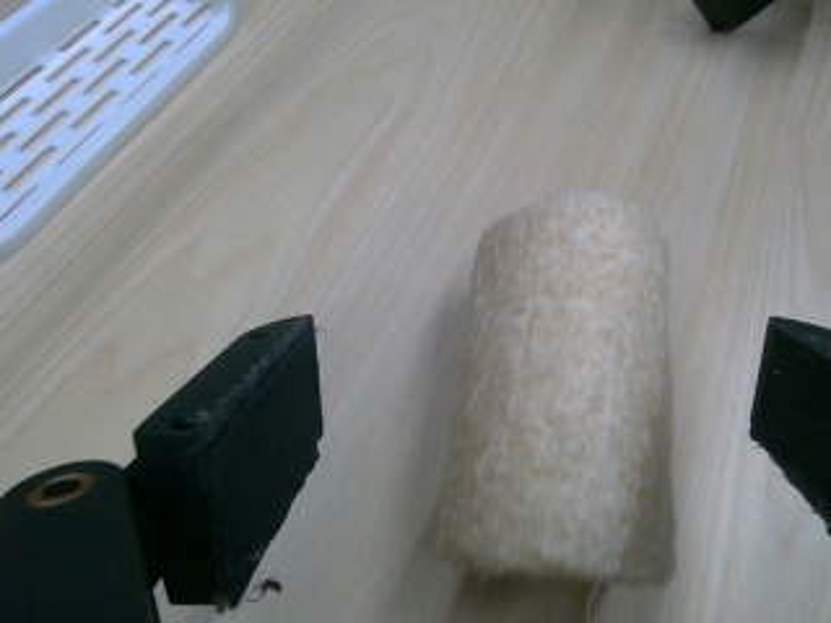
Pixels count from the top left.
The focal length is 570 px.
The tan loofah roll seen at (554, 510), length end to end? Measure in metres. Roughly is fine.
0.08 m end to end.
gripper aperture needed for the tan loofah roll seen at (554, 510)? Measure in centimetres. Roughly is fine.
Close to 4 cm.
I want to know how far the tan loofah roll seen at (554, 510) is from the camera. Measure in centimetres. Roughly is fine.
I'd estimate 10 cm.
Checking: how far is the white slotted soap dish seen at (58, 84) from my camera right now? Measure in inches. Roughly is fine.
About 8 in from the camera.
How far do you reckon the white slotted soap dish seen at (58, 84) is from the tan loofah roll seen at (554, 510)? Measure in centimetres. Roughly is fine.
It comes to 24 cm.
